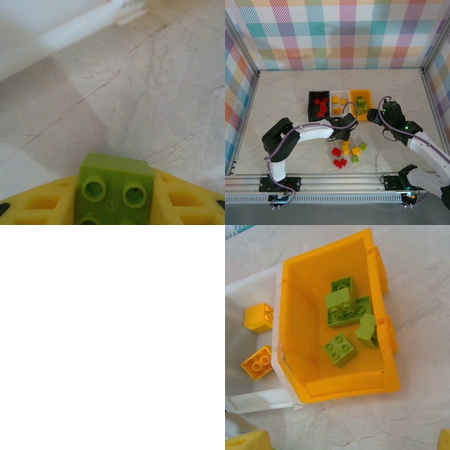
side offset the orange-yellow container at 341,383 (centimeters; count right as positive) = -1.1
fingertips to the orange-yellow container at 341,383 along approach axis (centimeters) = 13.5
